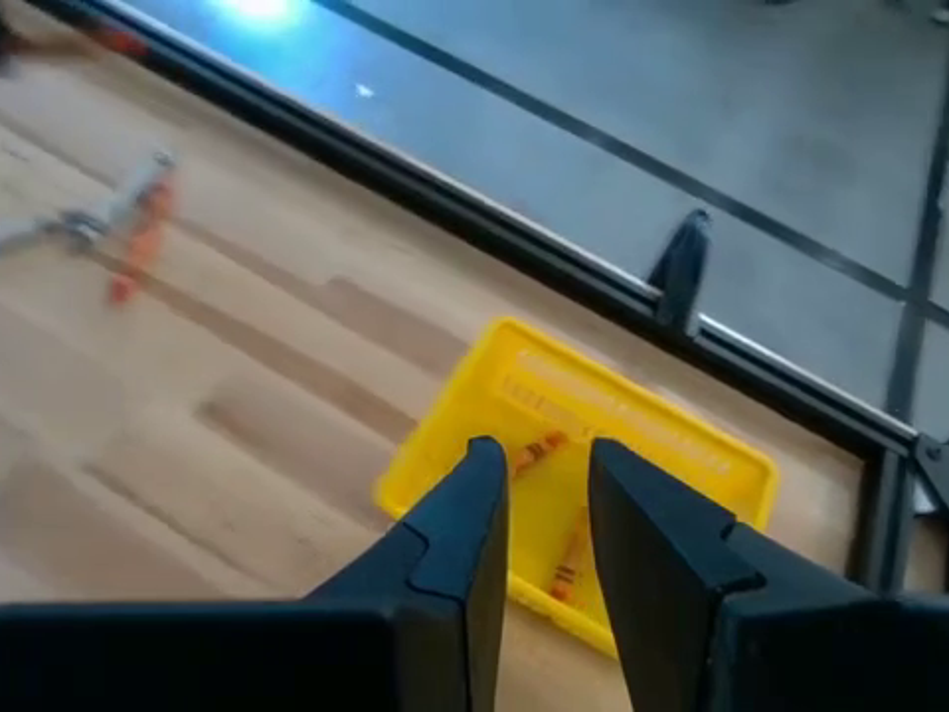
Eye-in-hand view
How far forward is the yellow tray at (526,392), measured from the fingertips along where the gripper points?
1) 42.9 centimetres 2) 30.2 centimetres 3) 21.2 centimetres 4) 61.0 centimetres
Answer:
3) 21.2 centimetres
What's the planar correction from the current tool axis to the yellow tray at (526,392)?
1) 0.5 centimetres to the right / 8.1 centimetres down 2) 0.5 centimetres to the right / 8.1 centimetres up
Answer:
1) 0.5 centimetres to the right / 8.1 centimetres down
